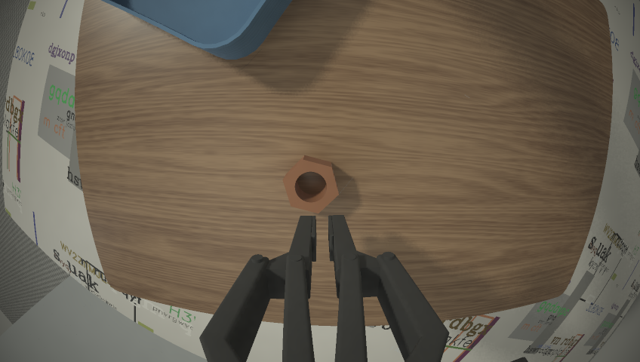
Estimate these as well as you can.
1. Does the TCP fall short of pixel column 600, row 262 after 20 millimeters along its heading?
Yes
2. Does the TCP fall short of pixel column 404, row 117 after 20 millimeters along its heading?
Yes
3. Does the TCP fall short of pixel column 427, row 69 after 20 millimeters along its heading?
Yes
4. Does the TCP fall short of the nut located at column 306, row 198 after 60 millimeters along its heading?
No
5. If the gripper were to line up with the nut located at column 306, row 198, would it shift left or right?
Left
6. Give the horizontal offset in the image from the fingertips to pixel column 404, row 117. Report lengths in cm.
Right: 5.6 centimeters
